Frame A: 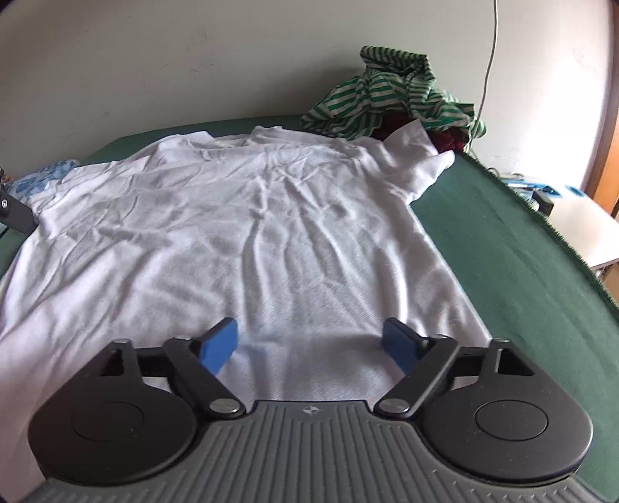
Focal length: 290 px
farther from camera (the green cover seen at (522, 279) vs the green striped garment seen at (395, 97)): The green striped garment.
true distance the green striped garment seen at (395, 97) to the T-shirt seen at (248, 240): 0.387 m.
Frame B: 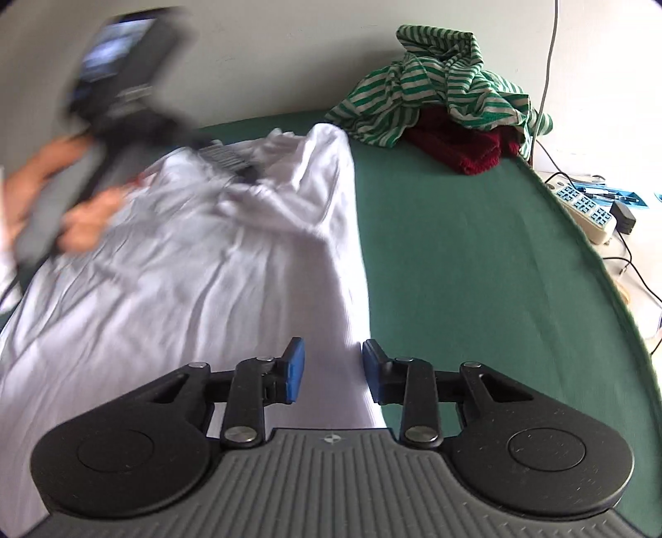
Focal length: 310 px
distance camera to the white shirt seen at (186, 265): 0.242 m.
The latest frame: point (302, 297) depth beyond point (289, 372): 0.103 m.
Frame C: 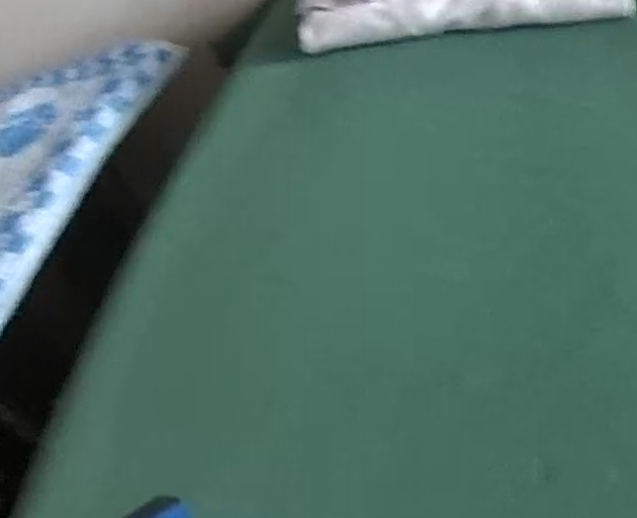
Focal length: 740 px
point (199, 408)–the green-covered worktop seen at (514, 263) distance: 0.165 m.
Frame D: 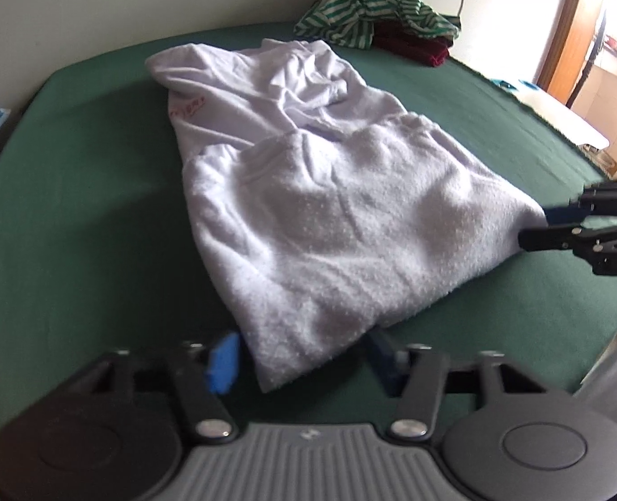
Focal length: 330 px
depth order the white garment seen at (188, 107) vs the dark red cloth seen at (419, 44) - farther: The dark red cloth.
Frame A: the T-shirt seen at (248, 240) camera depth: 0.222 m.
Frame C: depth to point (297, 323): 0.357 m.
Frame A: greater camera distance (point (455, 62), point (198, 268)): Point (455, 62).
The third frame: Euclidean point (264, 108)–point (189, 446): 0.274 m.
